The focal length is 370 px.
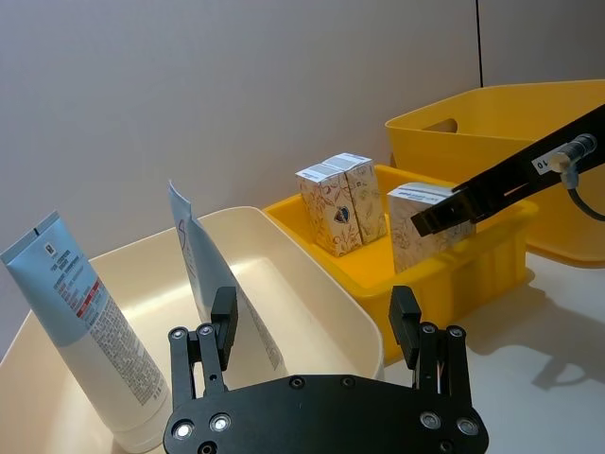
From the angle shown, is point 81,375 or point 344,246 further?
point 344,246

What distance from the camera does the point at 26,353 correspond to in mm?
311

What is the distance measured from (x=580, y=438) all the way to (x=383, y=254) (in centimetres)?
24.3

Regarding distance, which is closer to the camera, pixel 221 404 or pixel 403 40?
pixel 221 404

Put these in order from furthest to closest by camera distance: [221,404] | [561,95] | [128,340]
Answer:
[561,95] > [128,340] > [221,404]

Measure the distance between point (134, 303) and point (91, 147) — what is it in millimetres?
189

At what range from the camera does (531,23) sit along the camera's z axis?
1.841 ft

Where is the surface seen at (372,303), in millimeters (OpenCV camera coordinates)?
(49, 51, 256)

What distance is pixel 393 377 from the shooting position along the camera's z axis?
27.7 centimetres

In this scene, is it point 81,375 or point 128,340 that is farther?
point 128,340

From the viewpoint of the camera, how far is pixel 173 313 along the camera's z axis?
431 millimetres

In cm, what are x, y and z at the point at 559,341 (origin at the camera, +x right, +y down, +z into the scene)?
(18.8, 8.2, 26.8)

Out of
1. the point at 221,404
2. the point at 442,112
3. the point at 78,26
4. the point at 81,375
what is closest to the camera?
the point at 221,404

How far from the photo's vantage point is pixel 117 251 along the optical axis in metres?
0.437

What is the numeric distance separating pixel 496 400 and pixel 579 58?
25.32 inches

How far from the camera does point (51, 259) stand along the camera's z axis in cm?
22.5

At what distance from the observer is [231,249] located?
0.479m

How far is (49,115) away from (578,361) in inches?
19.97

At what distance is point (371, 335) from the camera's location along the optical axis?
218 mm

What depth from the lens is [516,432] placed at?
22.0 centimetres

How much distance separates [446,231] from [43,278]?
0.871ft

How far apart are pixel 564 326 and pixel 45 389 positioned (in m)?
0.419

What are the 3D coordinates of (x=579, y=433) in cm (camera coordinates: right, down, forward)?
(16.0, 11.7, 21.2)
